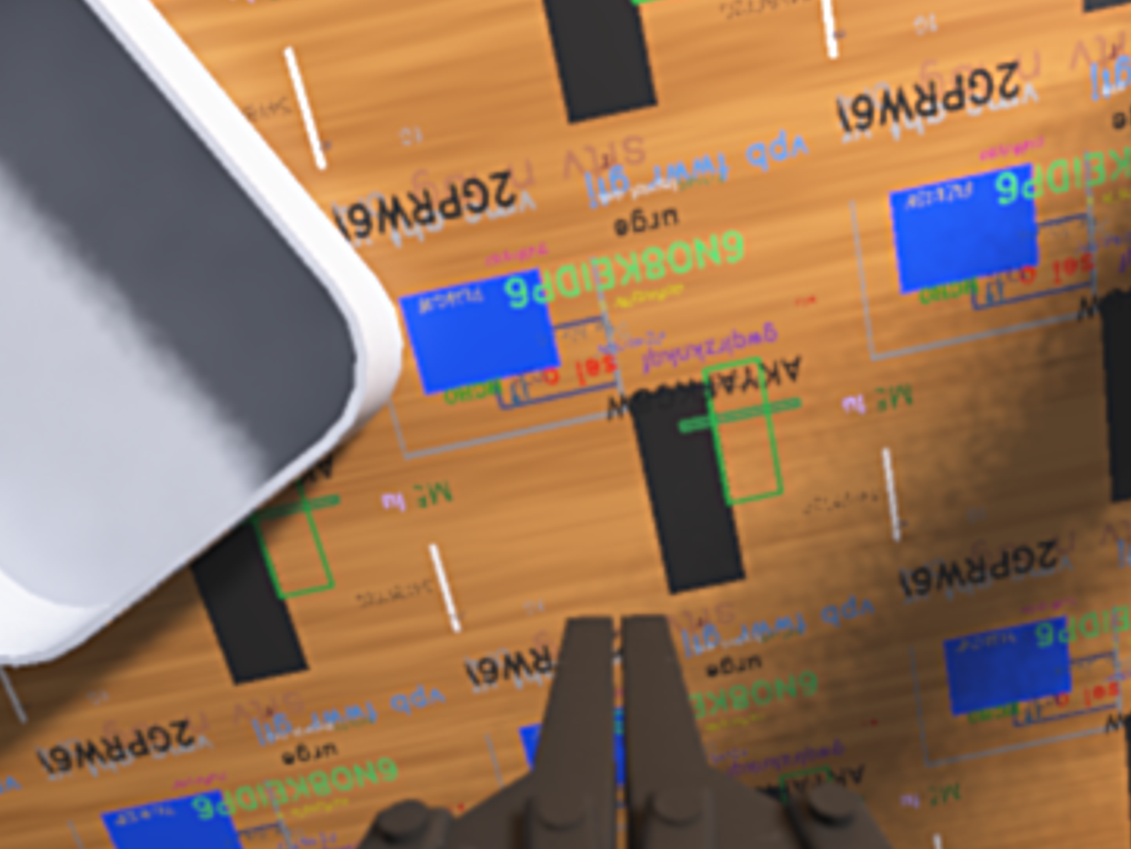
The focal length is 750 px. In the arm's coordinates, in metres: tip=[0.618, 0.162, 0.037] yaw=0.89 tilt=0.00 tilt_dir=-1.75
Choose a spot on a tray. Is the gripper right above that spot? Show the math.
Tray: pixel (61, 283)
Spot straight below the gripper: (614, 471)
Gap right in the picture ~ -0.163 m
Gap up in the picture ~ 0.062 m
Picture right, in the arm's axes = (cos(yaw), sin(yaw)) = (cos(0.89), sin(0.89)) = (0.629, 0.777)
Picture up, in the arm's axes = (-sin(yaw), cos(yaw)) = (-0.777, 0.629)
Move = gap right * picture right + gap up * picture up = -0.163 * (0.629, 0.777) + 0.062 * (-0.777, 0.629) = (-0.151, -0.088) m
Target = tip + move = (0.618, 0.162) + (-0.151, -0.088) = (0.467, 0.074) m
Distance to move = sqrt((-0.151)**2 + (-0.088)**2) = 0.175 m
Lined up (within 0.02 m)? 0.175 >= 0.02, so no
